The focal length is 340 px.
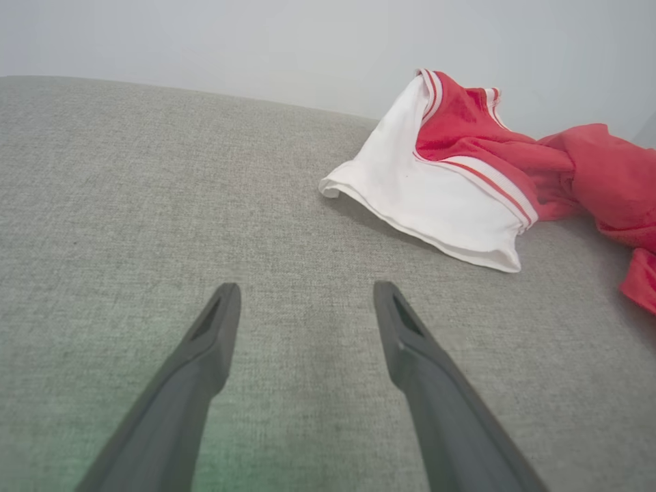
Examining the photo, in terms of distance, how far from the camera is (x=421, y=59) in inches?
19.15

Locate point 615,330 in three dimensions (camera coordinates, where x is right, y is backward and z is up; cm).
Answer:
(15.0, -17.8, -4.4)

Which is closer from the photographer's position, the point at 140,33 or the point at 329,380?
the point at 329,380

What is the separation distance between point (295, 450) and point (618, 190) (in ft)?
0.779

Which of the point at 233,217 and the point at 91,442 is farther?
the point at 233,217

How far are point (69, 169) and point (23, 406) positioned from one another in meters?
0.133

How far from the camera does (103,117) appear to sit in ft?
0.735

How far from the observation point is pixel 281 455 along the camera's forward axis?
111mm

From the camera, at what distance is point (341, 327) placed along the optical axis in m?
0.145

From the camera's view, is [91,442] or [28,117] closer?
[91,442]

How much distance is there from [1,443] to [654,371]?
10.65 inches

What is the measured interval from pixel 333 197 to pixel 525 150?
0.136 metres

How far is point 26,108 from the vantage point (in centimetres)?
21.8

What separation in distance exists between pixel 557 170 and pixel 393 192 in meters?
0.121

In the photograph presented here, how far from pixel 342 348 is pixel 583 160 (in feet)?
0.667

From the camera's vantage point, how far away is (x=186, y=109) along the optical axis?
252 millimetres

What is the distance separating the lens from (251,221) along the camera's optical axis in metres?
0.176

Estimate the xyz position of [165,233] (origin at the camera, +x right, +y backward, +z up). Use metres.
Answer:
(-0.080, -0.160, 0.006)

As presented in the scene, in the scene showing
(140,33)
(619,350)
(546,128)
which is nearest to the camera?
(619,350)

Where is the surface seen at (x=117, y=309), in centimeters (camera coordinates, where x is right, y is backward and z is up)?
(-8.4, -13.0, -2.5)

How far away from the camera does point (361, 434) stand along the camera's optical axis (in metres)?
0.120

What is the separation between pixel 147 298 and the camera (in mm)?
135

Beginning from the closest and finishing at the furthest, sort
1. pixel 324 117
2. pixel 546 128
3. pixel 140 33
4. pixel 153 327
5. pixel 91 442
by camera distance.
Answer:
pixel 91 442
pixel 153 327
pixel 324 117
pixel 140 33
pixel 546 128
